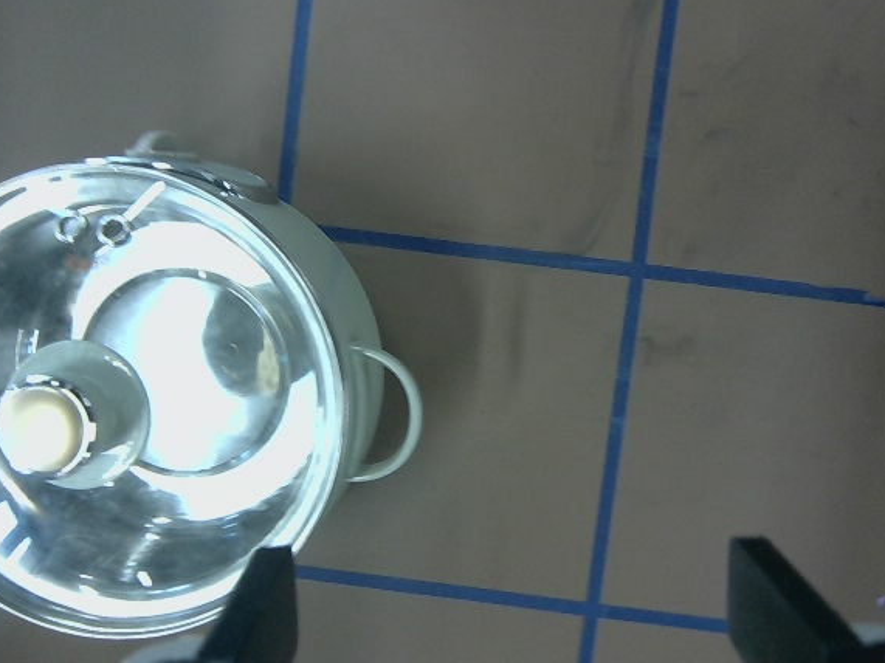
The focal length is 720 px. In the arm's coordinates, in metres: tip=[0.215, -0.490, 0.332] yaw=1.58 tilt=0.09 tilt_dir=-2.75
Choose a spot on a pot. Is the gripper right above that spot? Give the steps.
Pot: at (172, 361)
Where the gripper would land: (489, 371)
Error right in the picture ~ -0.196 m
Error up in the picture ~ 0.017 m
Picture right, in the arm's axes = (cos(yaw), sin(yaw)) = (cos(1.58), sin(1.58)) = (-0.009, 1.000)
Picture up, in the arm's axes = (-sin(yaw), cos(yaw)) = (-1.000, -0.009)
Move = error right * picture right + error up * picture up = -0.196 * (-0.009, 1.000) + 0.017 * (-1.000, -0.009) = (-0.015, -0.196) m
Goal = tip + move = (0.215, -0.490) + (-0.015, -0.196) = (0.200, -0.686) m
Distance to move = sqrt((-0.015)**2 + (-0.196)**2) = 0.197 m
Lined up (within 0.02 m)? 0.197 >= 0.02, so no
